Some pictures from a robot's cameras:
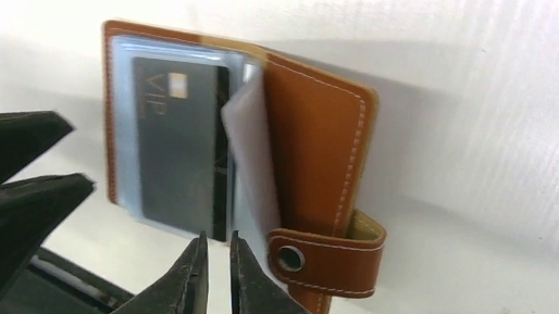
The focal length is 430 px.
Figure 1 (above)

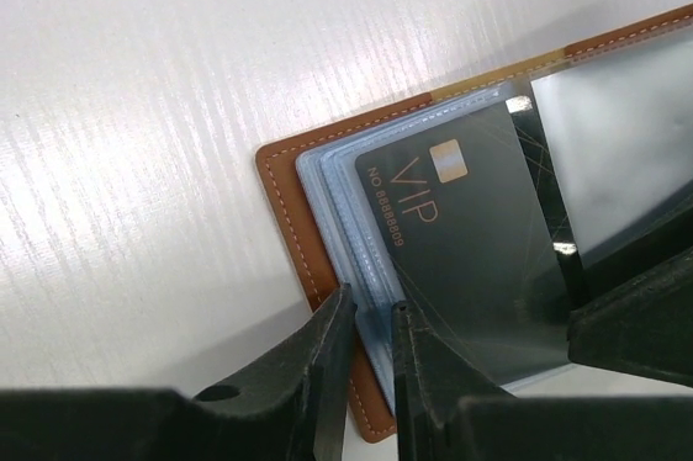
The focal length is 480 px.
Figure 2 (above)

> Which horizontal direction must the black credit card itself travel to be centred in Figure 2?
left
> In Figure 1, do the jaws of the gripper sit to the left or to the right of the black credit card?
right
